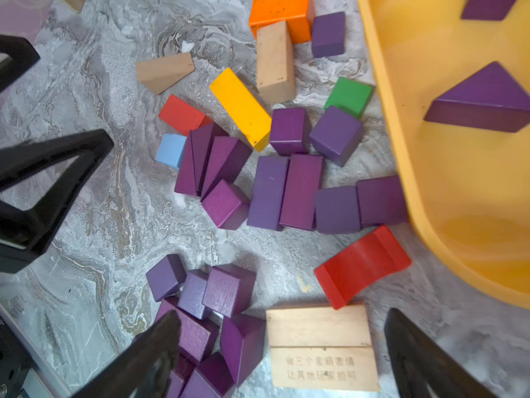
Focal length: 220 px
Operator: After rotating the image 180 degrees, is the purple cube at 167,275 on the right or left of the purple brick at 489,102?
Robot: right
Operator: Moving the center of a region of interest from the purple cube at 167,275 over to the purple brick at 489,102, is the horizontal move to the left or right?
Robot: right
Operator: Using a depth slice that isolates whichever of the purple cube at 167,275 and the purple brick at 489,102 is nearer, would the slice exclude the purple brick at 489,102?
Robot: no
